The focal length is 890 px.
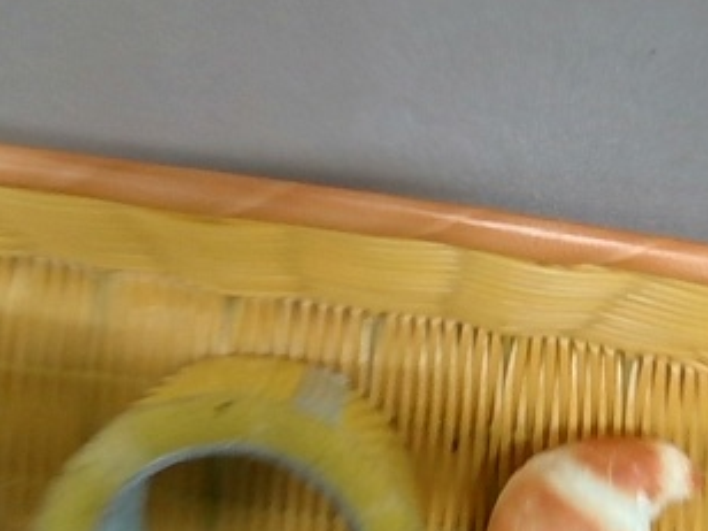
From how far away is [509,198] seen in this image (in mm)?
289

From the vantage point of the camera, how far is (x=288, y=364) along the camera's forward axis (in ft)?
0.919

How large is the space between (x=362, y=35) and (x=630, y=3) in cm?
8.7

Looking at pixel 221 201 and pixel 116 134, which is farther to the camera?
pixel 116 134

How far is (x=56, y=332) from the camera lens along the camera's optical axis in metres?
0.290

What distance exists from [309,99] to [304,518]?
0.138 meters

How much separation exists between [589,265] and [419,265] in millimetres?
45

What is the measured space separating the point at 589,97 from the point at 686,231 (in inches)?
2.16

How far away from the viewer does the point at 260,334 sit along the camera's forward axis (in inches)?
11.41

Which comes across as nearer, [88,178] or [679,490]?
[88,178]

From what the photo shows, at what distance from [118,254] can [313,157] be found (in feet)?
0.223

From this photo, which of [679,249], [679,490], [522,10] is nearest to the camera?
[679,249]

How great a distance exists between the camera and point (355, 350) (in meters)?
0.289

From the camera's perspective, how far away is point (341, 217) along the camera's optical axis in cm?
22.1

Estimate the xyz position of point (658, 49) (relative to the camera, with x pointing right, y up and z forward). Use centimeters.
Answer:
(9.9, 7.0, 28.2)

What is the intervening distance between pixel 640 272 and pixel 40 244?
170 mm

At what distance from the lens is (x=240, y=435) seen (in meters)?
0.244

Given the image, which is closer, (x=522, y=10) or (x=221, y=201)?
(x=221, y=201)

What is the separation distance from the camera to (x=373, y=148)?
289mm

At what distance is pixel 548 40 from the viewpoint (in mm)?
283

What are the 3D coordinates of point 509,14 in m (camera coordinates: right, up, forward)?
(0.050, 0.080, 0.283)

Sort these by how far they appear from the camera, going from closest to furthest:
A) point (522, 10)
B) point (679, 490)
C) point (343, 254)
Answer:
point (343, 254) → point (679, 490) → point (522, 10)

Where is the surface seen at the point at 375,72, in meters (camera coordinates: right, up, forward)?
(0.008, 0.062, 0.286)
